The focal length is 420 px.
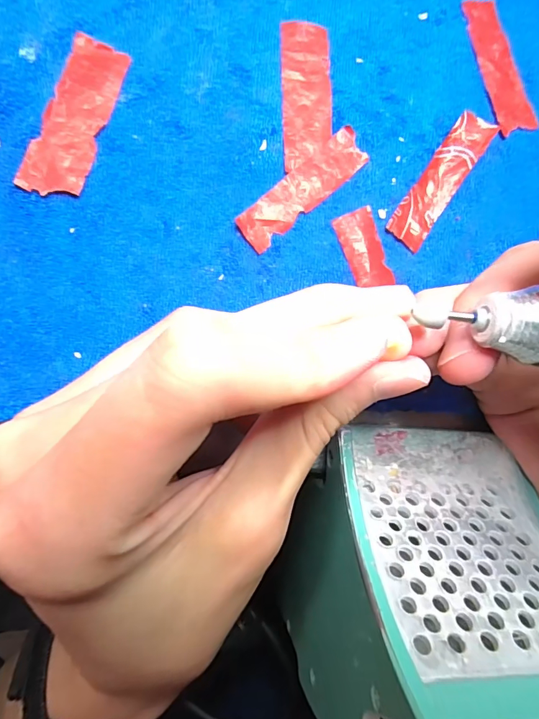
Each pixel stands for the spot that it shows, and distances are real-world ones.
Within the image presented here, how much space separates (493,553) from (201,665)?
0.098 metres

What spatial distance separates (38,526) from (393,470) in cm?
12.2

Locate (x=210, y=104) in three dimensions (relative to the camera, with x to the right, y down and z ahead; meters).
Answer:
(-0.022, -0.095, 0.157)

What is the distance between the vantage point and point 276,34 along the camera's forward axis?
6.34 inches

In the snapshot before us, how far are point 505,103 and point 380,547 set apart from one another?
0.603 ft

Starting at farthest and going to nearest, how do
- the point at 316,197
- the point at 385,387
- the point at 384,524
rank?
1. the point at 316,197
2. the point at 384,524
3. the point at 385,387

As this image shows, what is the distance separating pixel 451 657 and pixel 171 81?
20.4 cm

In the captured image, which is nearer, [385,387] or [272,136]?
[385,387]

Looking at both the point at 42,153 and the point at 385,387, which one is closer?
the point at 385,387

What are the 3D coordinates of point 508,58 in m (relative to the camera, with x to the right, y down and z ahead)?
(0.101, -0.127, 0.178)

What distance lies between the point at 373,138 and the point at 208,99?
0.066 m

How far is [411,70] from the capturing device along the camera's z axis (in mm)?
172

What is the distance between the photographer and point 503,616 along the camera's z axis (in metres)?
0.122

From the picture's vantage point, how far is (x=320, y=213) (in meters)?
0.163

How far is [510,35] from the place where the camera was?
7.06 inches

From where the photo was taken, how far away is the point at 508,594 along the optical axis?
12.8cm

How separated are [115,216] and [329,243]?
3.14 inches

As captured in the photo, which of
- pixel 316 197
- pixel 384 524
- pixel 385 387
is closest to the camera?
pixel 385 387

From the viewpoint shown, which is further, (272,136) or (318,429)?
(272,136)

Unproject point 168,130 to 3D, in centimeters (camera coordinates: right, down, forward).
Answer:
(-3.7, -8.4, 15.4)

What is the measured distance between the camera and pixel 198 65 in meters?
0.157

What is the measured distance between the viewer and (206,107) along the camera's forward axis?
0.514 ft

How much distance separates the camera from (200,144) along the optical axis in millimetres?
156
